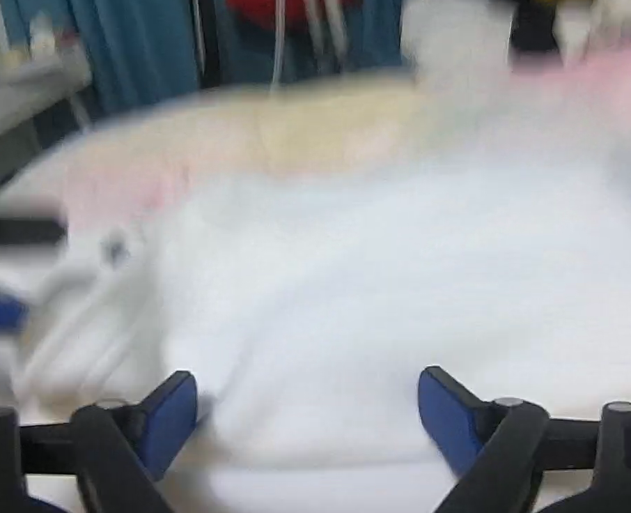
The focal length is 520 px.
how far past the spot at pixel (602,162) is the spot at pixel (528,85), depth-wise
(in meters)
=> Approx. 0.128 m
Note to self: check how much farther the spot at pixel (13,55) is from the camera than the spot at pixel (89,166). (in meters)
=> Approx. 1.018 m
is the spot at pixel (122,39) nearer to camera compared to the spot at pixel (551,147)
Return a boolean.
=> False
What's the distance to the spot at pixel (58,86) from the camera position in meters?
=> Approx. 1.604 m
